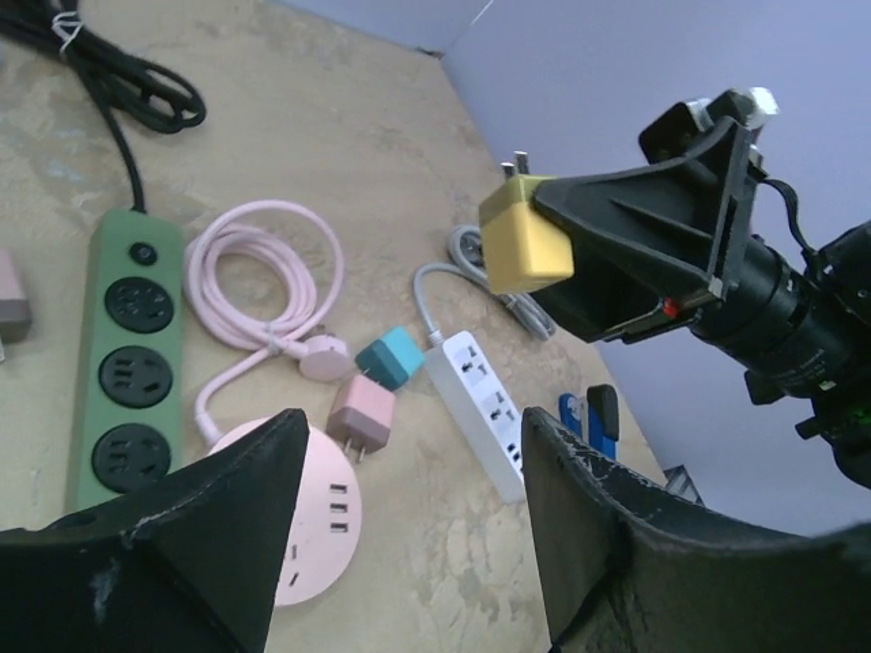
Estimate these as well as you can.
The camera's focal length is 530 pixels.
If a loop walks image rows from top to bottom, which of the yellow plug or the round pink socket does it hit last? the round pink socket
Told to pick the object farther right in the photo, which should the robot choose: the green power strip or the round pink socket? the round pink socket
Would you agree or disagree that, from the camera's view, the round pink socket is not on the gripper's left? disagree
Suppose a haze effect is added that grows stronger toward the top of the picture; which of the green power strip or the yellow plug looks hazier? the yellow plug
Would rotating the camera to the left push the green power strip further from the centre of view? no
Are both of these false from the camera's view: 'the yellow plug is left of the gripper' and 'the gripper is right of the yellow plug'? yes
